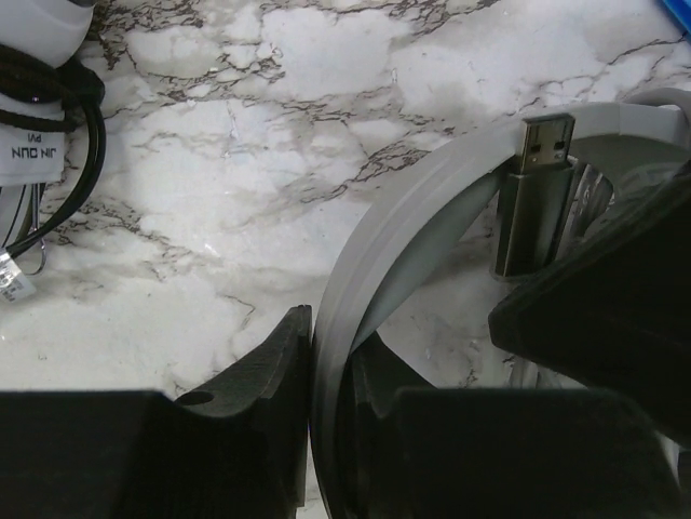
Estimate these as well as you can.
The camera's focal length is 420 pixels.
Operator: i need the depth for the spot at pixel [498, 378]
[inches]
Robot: Its depth is about 7.5 inches.
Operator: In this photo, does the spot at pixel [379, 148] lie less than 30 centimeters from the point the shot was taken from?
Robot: yes
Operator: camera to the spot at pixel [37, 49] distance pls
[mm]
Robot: Its depth is about 139 millimeters.
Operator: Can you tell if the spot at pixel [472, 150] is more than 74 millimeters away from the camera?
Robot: yes
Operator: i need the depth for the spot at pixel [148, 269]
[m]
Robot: About 0.183 meters from the camera.
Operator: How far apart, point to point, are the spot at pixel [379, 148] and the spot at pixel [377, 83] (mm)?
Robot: I get 29 millimeters.
